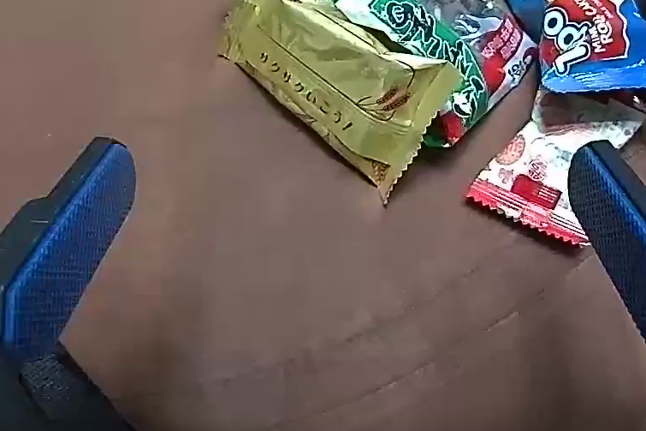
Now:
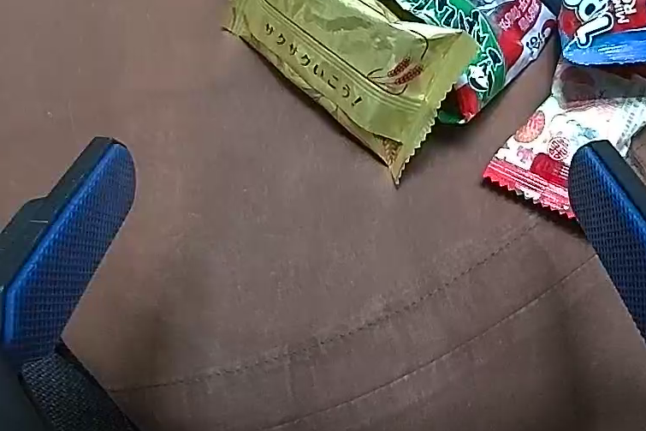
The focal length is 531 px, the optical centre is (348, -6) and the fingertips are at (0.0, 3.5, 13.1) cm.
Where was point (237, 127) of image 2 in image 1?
[231, 150]
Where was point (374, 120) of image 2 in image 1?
[363, 143]
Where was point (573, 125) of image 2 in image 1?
[552, 148]
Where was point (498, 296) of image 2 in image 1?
[479, 309]
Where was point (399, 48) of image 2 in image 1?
[387, 77]
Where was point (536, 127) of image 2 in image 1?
[517, 150]
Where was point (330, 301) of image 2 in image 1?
[319, 313]
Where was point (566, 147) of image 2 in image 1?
[545, 169]
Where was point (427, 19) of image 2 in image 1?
[414, 49]
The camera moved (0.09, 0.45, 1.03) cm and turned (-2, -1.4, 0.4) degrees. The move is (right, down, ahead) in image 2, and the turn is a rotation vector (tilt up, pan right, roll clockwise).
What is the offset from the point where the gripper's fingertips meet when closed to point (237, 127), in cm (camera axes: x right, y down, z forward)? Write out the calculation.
In image 1: (231, 150)
Lens distortion: too large to triangulate
Depth ≈ 18.9 cm
Right of the camera ≈ -4.1 cm
Down from the camera ≈ 4.9 cm
From the fingertips = (right, down, depth) − fingertips = (-4.1, 4.9, 18.9) − (0.0, 3.5, 13.1) = (-4.1, 1.4, 5.8) cm
Between the fingers? no
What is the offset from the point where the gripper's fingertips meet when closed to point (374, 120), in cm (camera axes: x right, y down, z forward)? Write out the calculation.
In image 1: (363, 143)
Lens distortion: small
With the camera's turn undone = (363, 143) rotated by (2, 1.4, -0.4) degrees = (377, 123)
Disparity in x = 377 − 374 = 3 px, too small to triangulate
Depth ≈ 17.5 cm
Right of the camera = (x − centre x) × depth ÷ focal length = (374 − 348) × 17.5 ÷ 531 = 0.9 cm
Down from the camera = (y − centre y) × depth ÷ focal length = (120 − (-6)) × 17.5 ÷ 531 = 4.2 cm
From the fingertips = (right, down, depth) − fingertips = (0.9, 4.2, 17.5) − (0.0, 3.5, 13.1) = (0.9, 0.7, 4.4) cm
Between the fingers? no
